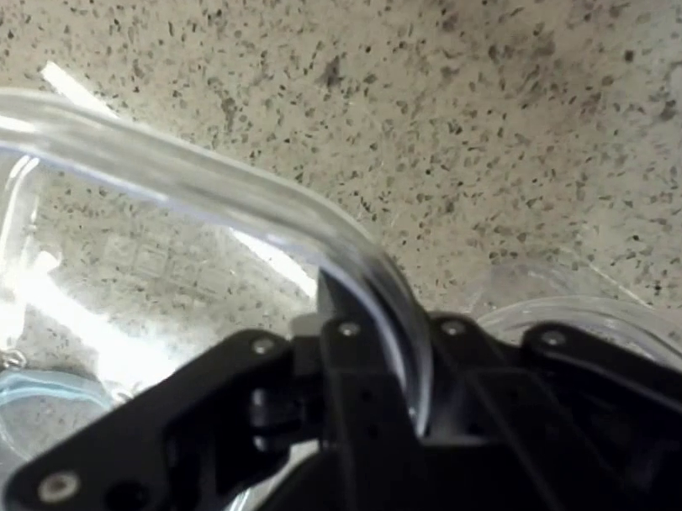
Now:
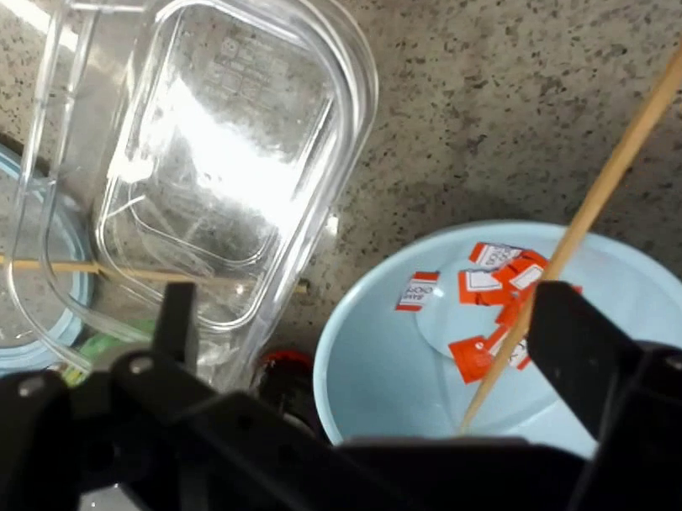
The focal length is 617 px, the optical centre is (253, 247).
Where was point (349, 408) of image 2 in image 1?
out of view
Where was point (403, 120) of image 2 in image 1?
hidden
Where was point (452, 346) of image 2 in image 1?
out of view
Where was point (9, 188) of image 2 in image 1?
hidden
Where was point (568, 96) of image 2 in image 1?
out of view
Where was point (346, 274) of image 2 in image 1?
out of view
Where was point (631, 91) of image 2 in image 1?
out of view
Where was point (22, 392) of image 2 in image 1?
on the gripper
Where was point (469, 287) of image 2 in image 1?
out of view
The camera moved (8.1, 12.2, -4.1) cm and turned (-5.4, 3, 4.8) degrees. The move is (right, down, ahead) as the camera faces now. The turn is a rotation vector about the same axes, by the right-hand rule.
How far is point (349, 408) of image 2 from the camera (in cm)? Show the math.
Match in image 1: out of view, so can't triangulate
Depth ~ 35.5 cm
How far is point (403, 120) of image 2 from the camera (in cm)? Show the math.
Match in image 1: hidden, so can't triangulate
Depth ~ 33.0 cm
